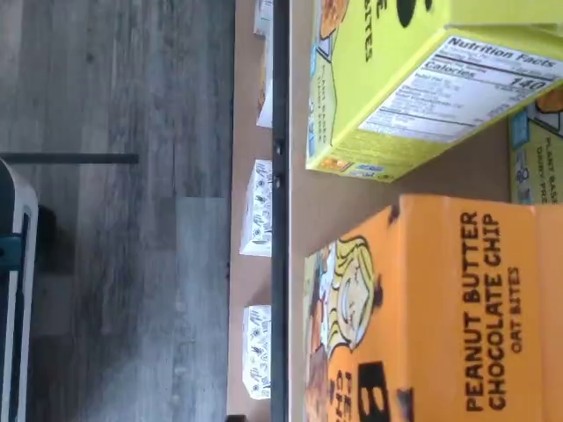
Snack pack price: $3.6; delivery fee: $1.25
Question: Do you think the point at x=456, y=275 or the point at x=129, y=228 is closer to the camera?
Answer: point at x=456, y=275

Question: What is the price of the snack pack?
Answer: $3.6

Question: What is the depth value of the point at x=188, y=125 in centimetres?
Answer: 102.1

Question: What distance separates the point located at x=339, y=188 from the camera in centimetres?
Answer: 28.4

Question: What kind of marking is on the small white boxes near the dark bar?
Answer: They are printed with small black drawings or doodles.

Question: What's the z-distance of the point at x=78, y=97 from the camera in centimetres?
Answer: 100.1

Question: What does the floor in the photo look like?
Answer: It is a grey floor with a wood-plank look.

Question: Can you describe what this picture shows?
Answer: Seen sideways, colourful snack boxes and small white patterned boxes sit on brown surfaces beside a dark bar, with a grey plank floor beyond.

